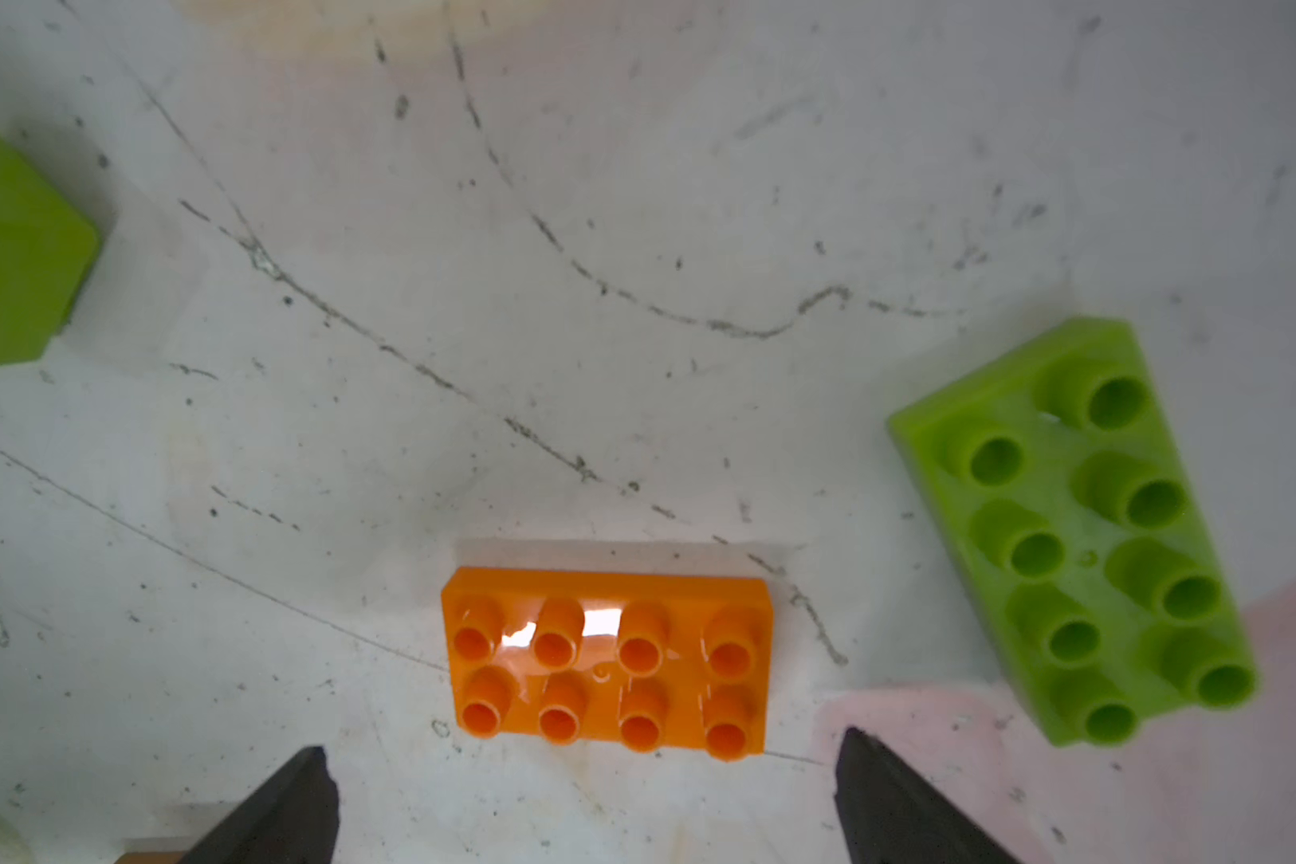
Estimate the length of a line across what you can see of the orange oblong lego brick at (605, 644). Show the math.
Actual span ≈ 3.3 cm
Edges: (602, 740), (608, 574)
Span in pixels = √((608 − 602)² + (740 − 574)²) = 166 px
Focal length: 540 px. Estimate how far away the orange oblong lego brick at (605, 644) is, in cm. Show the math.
Distance = focal length × actual span / span in pixels = 540 × 3.3 / 166 = 10.7 cm
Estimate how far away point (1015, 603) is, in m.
0.089
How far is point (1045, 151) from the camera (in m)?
0.079
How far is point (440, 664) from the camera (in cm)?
12.4
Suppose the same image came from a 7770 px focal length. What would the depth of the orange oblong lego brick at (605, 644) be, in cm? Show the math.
Distance = focal length × actual span / span in pixels = 7770 × 3.3 / 166 = 154.5 cm
